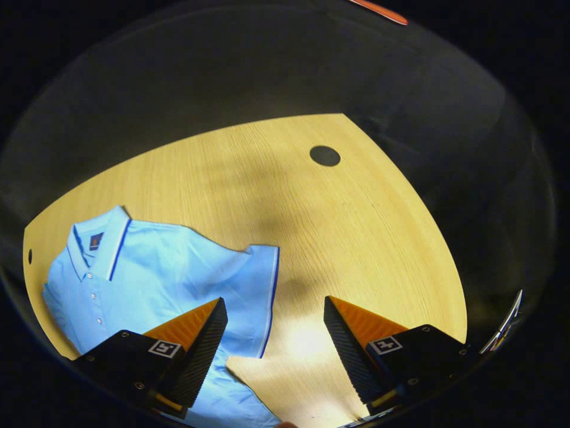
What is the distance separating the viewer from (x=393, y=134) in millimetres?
464

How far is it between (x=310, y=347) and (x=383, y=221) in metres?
0.190

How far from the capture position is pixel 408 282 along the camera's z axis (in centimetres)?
18.6

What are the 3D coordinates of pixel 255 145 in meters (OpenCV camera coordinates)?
(-0.044, -0.120, 0.273)

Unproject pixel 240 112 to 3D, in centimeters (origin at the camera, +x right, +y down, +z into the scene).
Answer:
(-7.7, -21.2, 29.6)

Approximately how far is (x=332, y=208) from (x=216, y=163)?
17.5 cm

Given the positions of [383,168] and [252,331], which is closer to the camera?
[252,331]

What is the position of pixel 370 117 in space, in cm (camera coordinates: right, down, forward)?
(22.4, -28.0, 39.6)

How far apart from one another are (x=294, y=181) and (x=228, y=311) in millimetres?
192

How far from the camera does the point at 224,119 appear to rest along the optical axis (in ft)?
0.987

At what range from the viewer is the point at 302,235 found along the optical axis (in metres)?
0.208

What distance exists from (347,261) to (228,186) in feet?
0.578

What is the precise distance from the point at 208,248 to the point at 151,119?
0.262 m

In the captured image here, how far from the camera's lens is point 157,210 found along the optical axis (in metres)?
0.208

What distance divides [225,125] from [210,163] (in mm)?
127

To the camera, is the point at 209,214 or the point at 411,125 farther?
the point at 411,125

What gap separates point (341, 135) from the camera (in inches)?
12.01

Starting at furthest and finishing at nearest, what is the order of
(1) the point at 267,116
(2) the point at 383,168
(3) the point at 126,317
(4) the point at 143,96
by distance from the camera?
(1) the point at 267,116
(2) the point at 383,168
(4) the point at 143,96
(3) the point at 126,317

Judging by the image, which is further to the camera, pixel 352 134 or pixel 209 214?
pixel 352 134

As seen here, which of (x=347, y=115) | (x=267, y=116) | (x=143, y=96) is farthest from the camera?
(x=347, y=115)

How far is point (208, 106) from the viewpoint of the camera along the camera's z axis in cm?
25.2

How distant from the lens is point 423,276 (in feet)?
0.626

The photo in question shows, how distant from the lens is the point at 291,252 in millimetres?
197
